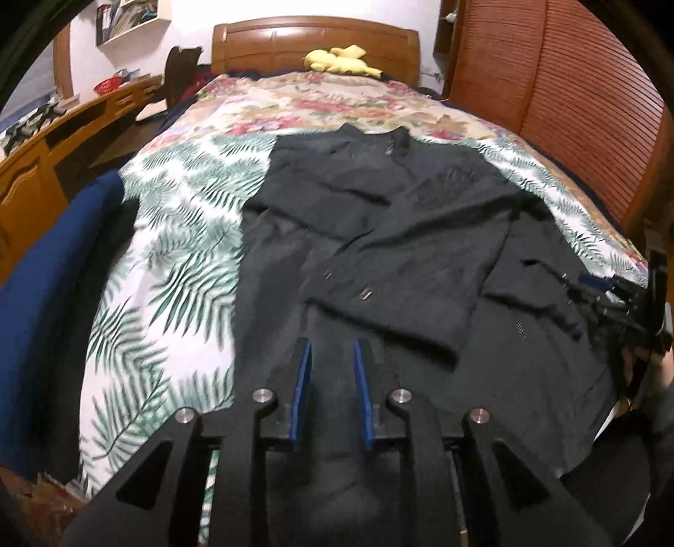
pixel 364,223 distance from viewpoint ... 29.7 cm
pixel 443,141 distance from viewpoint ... 62.8 cm
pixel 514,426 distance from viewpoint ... 14.0 cm
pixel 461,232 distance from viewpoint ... 27.7 cm
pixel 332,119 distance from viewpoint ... 66.7 cm
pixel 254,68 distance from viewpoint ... 122.0 cm
